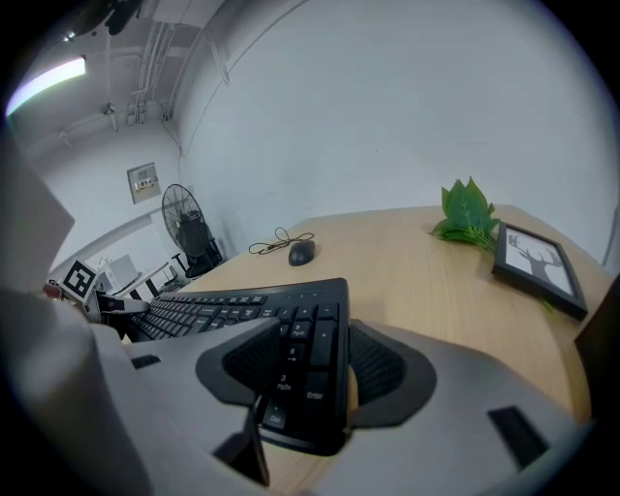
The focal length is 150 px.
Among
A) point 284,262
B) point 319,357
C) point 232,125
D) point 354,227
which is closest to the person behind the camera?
point 319,357

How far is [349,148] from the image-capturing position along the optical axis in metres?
0.550

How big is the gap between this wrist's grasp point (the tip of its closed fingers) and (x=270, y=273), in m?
0.227

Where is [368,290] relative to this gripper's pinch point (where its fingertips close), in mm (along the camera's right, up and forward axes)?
(87, -8, 82)

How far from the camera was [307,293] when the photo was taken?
0.421 ft

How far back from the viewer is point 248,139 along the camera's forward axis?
0.830 meters

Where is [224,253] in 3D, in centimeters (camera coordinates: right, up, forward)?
(-134.5, -10.7, 206.0)

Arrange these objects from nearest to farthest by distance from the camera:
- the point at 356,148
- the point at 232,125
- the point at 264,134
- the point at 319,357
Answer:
1. the point at 319,357
2. the point at 356,148
3. the point at 264,134
4. the point at 232,125

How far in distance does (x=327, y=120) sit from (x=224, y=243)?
1.949 meters

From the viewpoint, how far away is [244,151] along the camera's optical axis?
90.3 cm

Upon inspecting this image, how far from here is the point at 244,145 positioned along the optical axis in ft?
2.884

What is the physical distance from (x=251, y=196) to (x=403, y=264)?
1144 mm

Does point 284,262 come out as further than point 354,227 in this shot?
No

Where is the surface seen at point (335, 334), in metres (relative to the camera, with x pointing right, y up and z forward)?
(0.019, -0.066, 0.098)

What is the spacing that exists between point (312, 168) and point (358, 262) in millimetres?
613

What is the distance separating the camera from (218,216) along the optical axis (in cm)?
161.6

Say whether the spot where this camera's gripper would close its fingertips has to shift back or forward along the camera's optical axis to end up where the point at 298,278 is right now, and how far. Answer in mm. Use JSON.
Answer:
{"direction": "forward", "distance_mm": 162}

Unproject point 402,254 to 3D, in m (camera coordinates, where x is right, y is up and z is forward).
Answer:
(0.167, -0.014, 0.239)

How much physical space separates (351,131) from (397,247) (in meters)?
0.549

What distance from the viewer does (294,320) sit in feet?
0.363

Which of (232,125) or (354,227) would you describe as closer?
(354,227)

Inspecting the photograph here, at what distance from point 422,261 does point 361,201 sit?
484mm

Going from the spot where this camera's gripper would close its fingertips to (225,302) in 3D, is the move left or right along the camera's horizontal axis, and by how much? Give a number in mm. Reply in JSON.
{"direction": "left", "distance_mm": 81}

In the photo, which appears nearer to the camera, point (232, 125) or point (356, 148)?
point (356, 148)

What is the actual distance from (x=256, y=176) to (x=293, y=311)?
106.8cm

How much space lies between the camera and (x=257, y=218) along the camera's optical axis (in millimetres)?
1147

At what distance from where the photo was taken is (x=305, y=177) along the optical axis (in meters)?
0.737
